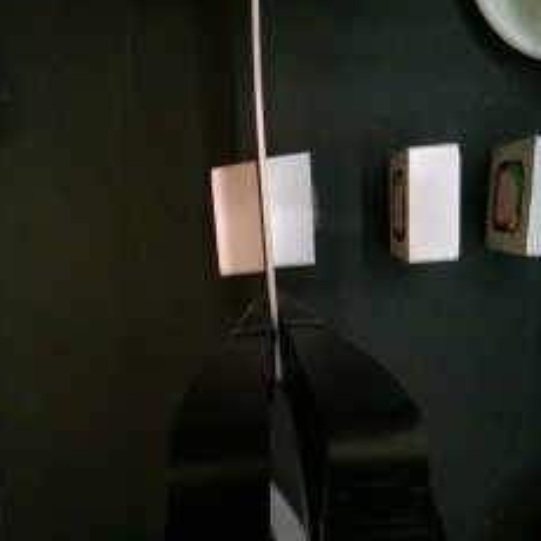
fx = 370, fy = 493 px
Which is closer to the camera if you compare the spot at (x=372, y=497) and the spot at (x=521, y=530)?
A: the spot at (x=372, y=497)
B: the spot at (x=521, y=530)
A: the spot at (x=372, y=497)
Give me the depth of the spot at (x=102, y=535).
A: 91.5 cm
B: 11.9 cm
C: 46.3 cm
D: 23.5 cm
D: 23.5 cm
What's the range from the camera to the spot at (x=481, y=455)?
A: 30.3 cm
B: 21.4 cm
B: 21.4 cm
Is the separation between the spot at (x=161, y=149) and the camera under 50 cm?
A: No
B: Yes
B: Yes
